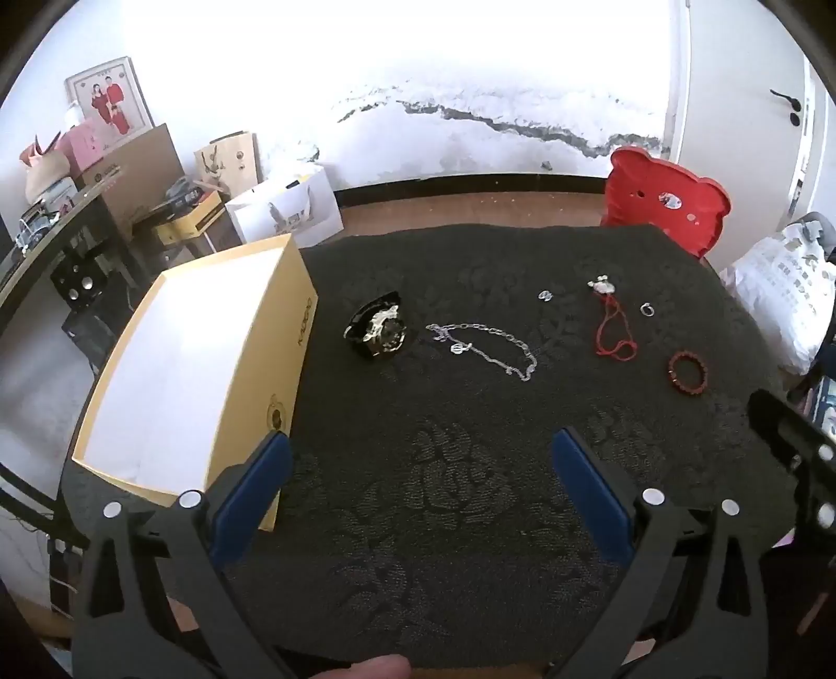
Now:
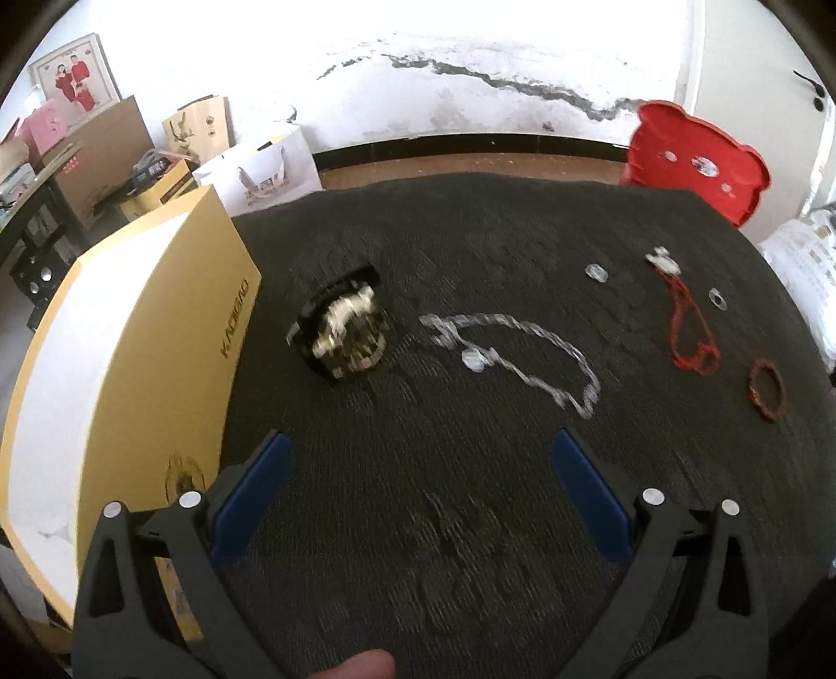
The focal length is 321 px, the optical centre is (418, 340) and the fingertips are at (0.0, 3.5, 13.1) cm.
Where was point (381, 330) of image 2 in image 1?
[403, 330]
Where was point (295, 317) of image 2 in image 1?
[348, 322]
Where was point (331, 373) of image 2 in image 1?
[371, 354]
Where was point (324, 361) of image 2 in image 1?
[369, 346]
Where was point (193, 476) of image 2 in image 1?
[280, 414]
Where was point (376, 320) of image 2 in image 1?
[400, 324]
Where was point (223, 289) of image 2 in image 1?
[298, 304]
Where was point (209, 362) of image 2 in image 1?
[289, 348]
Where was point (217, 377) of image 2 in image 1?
[294, 357]
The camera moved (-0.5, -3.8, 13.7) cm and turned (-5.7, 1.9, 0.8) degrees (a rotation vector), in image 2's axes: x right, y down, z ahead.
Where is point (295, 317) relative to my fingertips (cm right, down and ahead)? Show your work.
In image 1: (348, 322)
Lens distortion: too large to triangulate
Estimated depth ≈ 24.3 cm
Right of the camera ≈ -9.8 cm
Down from the camera ≈ -1.8 cm
Offset = (right, down, depth) − fingertips = (-9.8, -1.8, 24.3) − (0.0, 3.5, 13.1) = (-9.8, -5.3, 11.2) cm
Would the fingertips close on that exact spot? no
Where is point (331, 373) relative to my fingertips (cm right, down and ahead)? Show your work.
In image 1: (371, 354)
Lens distortion: small
Without the rotation = (371, 354) rotated by (5.7, -1.9, -0.8) degrees = (360, 323)
Disparity in y = 323 − 373 = -50 px
Pixels from centre = 323 − 340 = -17 px
Depth = (focal length × move down − pixels from centre × move ahead) ÷ disparity = (321 × (-3.8) − (-17) × 13.7) ÷ (-50) = (-1219.8 − (-232.9)) ÷ (-50) = -986.9 ÷ (-50) = 19.7 cm
Right of the camera ≈ -5.5 cm
Down from the camera ≈ 2.1 cm
Offset = (right, down, depth) − fingertips = (-5.5, 2.1, 19.7) − (0.0, 3.5, 13.1) = (-5.5, -1.4, 6.6) cm
Would the fingertips close on that exact spot? no
